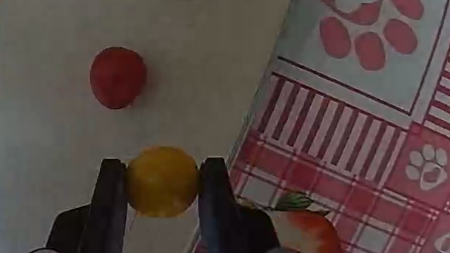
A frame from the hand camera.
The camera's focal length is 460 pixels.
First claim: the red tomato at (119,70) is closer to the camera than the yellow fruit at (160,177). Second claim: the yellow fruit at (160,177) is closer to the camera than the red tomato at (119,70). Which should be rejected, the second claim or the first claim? The first claim
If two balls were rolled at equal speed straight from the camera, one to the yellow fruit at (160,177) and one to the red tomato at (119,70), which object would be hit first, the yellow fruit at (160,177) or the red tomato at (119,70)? The yellow fruit
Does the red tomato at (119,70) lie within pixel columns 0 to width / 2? Yes
